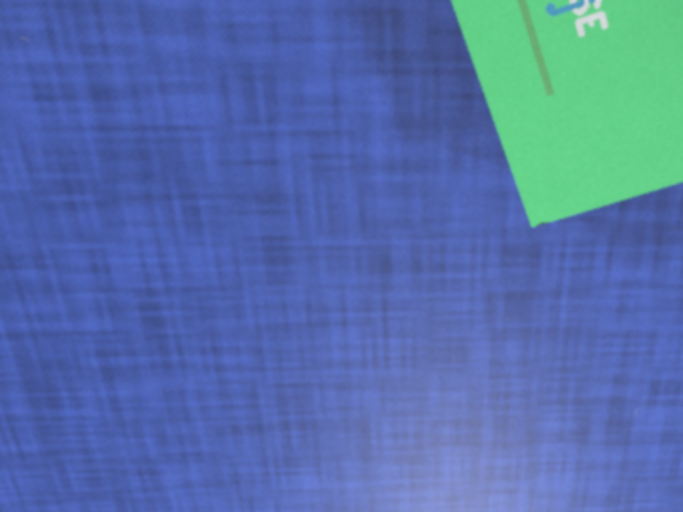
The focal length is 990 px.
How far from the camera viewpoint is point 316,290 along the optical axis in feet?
0.945

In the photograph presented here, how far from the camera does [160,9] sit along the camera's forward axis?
0.797 ft

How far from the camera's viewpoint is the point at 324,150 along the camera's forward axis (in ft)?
0.859

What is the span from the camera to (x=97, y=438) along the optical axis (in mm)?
326

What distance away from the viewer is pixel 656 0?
210 mm

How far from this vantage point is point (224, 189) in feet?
0.887
